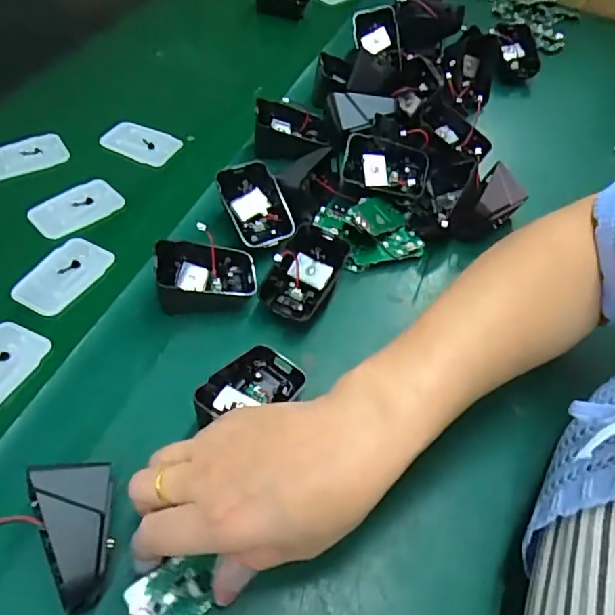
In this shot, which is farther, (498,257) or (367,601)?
(498,257)

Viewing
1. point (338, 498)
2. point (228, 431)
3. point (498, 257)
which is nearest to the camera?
point (338, 498)

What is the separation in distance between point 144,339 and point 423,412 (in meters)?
0.207

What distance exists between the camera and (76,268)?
0.395 m

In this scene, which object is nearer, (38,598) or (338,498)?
(338,498)

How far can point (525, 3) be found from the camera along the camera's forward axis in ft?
2.368

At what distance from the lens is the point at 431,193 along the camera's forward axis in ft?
1.465

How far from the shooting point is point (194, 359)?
0.363 metres

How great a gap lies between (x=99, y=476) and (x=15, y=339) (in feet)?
0.456

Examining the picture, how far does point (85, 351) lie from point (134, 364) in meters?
0.033

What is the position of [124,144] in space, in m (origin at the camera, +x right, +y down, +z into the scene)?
(-0.166, -0.148, 0.479)

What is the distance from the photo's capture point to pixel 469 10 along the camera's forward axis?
28.77 inches

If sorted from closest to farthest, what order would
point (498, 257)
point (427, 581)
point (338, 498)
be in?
point (338, 498) → point (427, 581) → point (498, 257)

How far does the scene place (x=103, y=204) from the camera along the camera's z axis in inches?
17.16

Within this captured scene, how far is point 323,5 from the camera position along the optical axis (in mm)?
691

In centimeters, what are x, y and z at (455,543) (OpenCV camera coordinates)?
(8.3, 13.2, 29.6)

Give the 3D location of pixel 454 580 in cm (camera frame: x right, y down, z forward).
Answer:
(7.9, 14.7, 28.4)

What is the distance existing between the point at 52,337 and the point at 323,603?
24.1cm

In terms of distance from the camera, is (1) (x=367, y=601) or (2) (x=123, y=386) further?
(2) (x=123, y=386)

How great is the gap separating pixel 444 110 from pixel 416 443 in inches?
14.29

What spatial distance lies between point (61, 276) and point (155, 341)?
0.093 metres

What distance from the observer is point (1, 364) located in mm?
341

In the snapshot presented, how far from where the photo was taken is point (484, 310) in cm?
27.8
